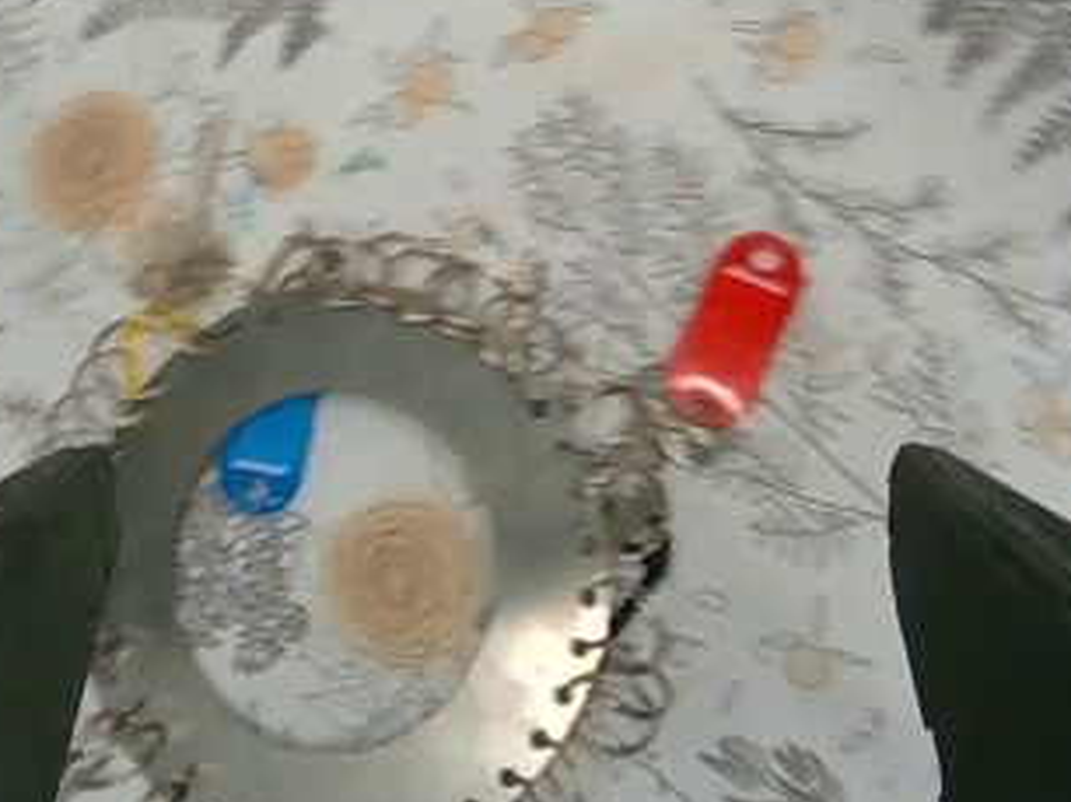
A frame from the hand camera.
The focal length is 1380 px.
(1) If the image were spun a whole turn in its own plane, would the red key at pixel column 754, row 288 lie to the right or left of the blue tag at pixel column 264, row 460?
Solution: Right
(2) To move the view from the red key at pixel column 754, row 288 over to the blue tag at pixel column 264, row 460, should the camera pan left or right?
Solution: Left
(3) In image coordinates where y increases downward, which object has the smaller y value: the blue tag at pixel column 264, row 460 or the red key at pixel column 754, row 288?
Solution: The red key
